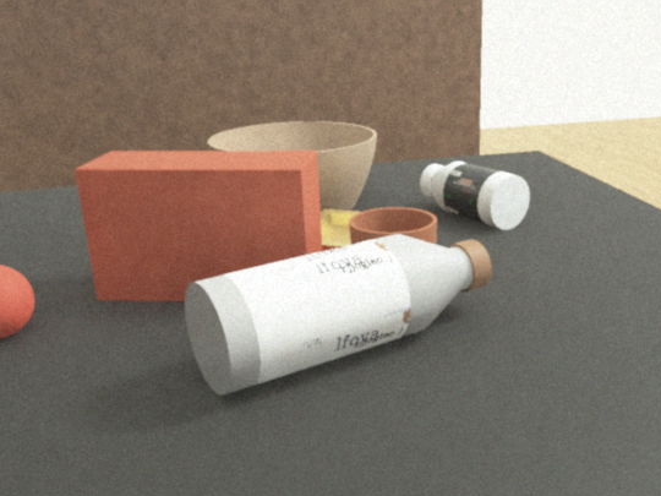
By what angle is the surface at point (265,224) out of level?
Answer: Approximately 90 degrees.
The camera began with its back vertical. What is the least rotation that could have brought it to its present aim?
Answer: Approximately 19 degrees.
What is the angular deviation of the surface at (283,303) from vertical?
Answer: Approximately 40 degrees.
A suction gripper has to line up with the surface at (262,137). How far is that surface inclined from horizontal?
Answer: Approximately 79 degrees.
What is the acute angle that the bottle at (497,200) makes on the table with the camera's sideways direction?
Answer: Approximately 57 degrees.
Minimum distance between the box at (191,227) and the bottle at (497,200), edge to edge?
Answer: Approximately 14.9 centimeters.
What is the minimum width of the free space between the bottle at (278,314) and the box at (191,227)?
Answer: Approximately 3.8 centimeters.
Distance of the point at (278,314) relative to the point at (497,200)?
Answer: Approximately 28.4 centimeters.
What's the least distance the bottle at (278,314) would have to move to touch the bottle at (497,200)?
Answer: Approximately 13.4 centimeters.
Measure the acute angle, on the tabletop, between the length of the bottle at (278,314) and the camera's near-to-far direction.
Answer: Approximately 61 degrees.
